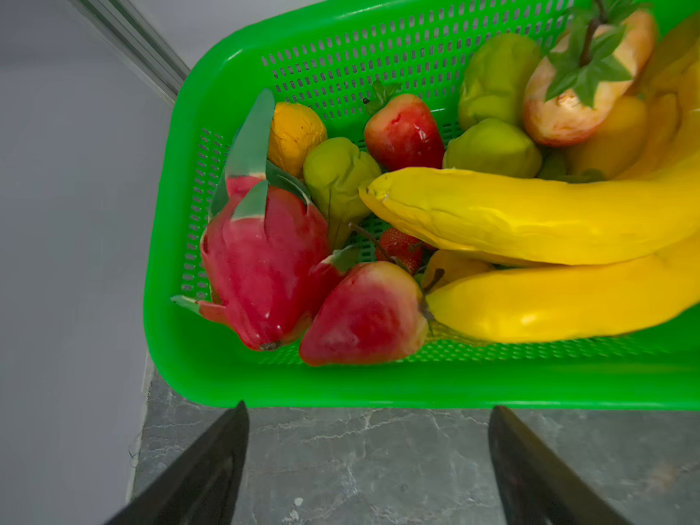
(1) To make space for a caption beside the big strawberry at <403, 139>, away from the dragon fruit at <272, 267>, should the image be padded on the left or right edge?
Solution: right
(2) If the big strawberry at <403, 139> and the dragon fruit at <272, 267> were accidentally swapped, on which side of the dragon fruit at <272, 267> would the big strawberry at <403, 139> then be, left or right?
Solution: left
